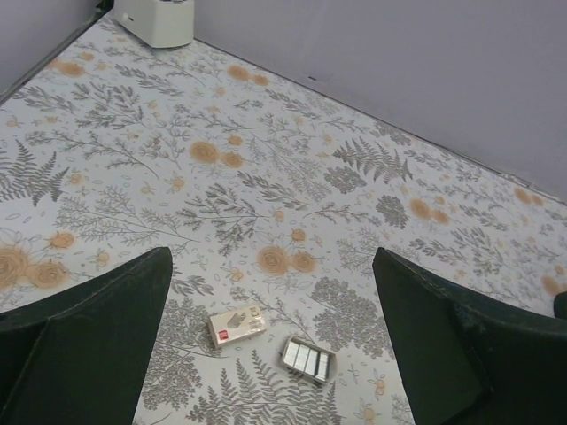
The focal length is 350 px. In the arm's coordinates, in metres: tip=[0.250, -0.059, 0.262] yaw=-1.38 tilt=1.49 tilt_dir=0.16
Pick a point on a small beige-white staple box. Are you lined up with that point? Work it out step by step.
Small beige-white staple box: pixel (244, 322)
Where the gripper would land, going straight down: (185, 368)
Error right in the picture ≈ 0.050 m
Error up in the picture ≈ 0.045 m
Picture right, in the arm's axes = (cos(yaw), sin(yaw)) = (cos(-1.38), sin(-1.38)) = (0.190, -0.982)
Picture up, in the arm's axes = (-sin(yaw), cos(yaw)) = (0.982, 0.190)
Move = error right · picture right + error up · picture up = 0.050 · (0.190, -0.982) + 0.045 · (0.982, 0.190) = (0.054, -0.041) m
New position = tip + move = (0.250, -0.059) + (0.054, -0.041) = (0.304, -0.100) m
Distance to move = √(0.054² + (-0.041)²) = 0.068 m
Lined up (within 0.02 m)? 0.068 ≥ 0.02, so no
